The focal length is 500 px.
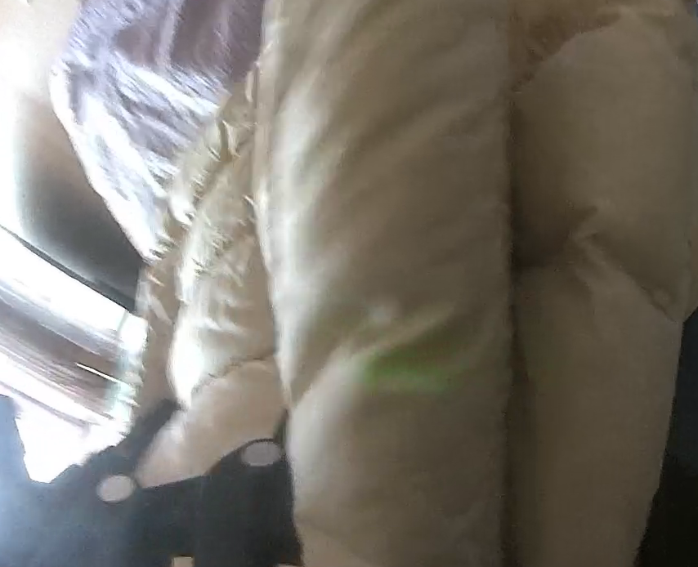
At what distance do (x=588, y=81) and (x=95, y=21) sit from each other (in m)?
0.424

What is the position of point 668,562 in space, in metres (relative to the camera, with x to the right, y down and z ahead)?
(0.048, 0.048, 0.060)

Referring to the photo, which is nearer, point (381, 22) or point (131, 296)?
point (381, 22)

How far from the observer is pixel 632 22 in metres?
0.071

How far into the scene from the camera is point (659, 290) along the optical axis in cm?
7.1

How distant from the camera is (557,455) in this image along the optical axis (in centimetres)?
7.1

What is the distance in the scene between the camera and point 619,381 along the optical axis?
0.069m

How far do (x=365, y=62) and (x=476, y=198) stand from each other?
0.025m

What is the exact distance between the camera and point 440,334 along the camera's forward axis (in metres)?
0.066

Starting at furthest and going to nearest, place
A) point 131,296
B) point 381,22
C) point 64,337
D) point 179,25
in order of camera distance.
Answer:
point 64,337 > point 131,296 > point 179,25 > point 381,22

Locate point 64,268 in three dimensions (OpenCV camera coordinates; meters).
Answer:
(-0.669, -0.019, 1.036)

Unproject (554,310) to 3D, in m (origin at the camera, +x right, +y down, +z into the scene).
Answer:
(0.033, 0.005, 0.075)

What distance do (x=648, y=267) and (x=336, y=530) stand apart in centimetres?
6.4

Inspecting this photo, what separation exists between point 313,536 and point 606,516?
45 millimetres

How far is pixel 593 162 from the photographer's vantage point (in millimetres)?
73

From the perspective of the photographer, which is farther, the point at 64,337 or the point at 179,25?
the point at 64,337

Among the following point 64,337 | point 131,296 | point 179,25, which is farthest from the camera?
point 64,337

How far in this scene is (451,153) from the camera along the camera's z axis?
0.216ft

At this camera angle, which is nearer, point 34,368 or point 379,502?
point 379,502

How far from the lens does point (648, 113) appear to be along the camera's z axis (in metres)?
0.070

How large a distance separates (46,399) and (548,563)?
3193 millimetres

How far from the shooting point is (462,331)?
0.066 meters

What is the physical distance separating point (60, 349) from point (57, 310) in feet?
0.795
